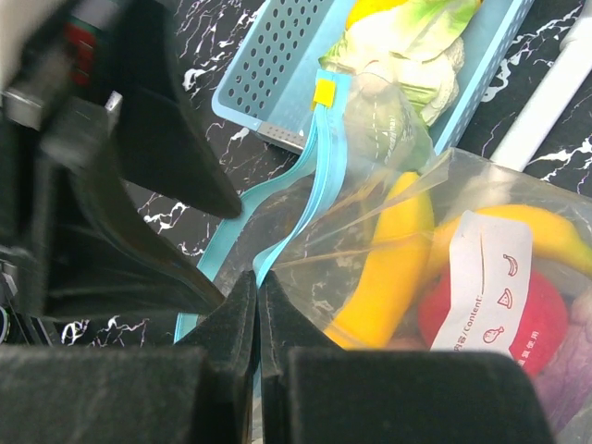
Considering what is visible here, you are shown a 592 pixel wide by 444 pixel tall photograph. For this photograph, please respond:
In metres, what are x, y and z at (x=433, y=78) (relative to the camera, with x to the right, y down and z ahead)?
(0.101, -0.106, 0.305)

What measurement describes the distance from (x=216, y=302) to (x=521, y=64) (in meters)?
0.340

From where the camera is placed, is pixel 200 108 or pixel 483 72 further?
pixel 200 108

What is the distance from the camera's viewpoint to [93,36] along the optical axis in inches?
4.74

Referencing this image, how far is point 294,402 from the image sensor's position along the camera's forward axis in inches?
1.27

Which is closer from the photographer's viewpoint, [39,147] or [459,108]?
[39,147]

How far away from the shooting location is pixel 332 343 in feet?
0.270

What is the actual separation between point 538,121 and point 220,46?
36.7cm

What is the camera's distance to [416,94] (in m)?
0.313

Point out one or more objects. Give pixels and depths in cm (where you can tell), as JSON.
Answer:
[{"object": "zipper strip", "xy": [326, 183]}, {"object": "yellow slider", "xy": [324, 92]}, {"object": "banana", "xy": [398, 268]}, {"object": "white-green cabbage", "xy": [416, 46], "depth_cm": 31.0}, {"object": "light-blue mesh basket", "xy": [287, 83]}]

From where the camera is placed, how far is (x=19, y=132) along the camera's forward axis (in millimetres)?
106

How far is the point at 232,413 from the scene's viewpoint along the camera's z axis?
0.165ft

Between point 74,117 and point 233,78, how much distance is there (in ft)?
0.963

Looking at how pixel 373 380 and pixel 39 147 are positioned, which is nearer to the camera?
pixel 373 380

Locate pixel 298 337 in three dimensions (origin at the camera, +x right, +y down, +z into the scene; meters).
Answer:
(0.000, 0.025, 0.085)

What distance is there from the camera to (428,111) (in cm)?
32.1

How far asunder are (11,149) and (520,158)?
1.072ft

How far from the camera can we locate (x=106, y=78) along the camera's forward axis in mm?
134
